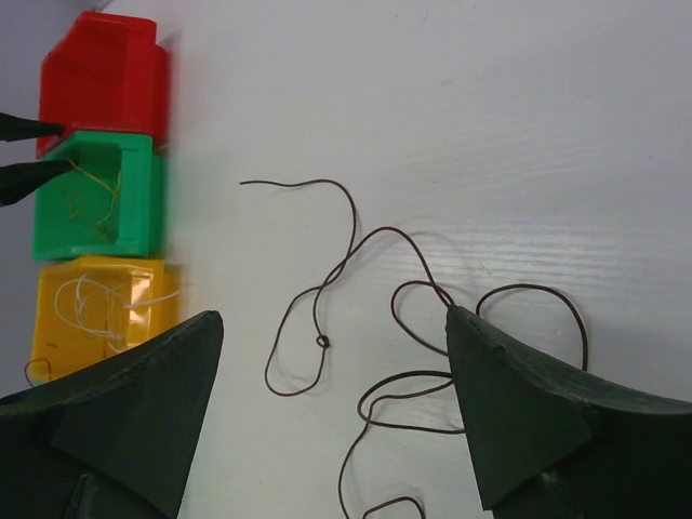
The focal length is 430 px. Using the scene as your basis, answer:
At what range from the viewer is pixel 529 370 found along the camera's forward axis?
3.47 inches

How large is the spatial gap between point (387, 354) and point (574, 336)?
10.3cm

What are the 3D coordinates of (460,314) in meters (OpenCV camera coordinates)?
(0.035, 0.016, 0.135)

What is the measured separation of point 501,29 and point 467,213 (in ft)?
0.31

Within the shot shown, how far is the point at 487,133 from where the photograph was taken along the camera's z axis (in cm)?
21.7

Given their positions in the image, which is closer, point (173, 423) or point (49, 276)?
point (173, 423)

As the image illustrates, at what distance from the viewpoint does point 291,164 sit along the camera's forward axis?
32.0cm

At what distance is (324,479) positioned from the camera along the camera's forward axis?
0.913ft

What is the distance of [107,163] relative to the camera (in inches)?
17.57

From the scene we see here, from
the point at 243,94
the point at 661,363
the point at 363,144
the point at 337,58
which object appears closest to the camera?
the point at 661,363

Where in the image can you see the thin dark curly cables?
(322, 341)

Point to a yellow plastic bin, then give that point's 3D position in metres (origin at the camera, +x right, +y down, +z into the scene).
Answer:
(49,325), at (-0.322, 0.068, 0.455)

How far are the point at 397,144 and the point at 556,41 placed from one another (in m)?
0.10

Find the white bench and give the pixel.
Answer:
(487, 97)

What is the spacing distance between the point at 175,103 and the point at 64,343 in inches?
11.23

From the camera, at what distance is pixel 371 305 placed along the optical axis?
0.26 m

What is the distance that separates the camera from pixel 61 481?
6.7 centimetres

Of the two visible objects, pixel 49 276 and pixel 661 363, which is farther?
pixel 49 276

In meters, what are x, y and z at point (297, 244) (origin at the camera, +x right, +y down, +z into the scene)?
(-0.036, -0.013, 0.309)

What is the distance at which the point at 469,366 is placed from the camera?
12.2 centimetres
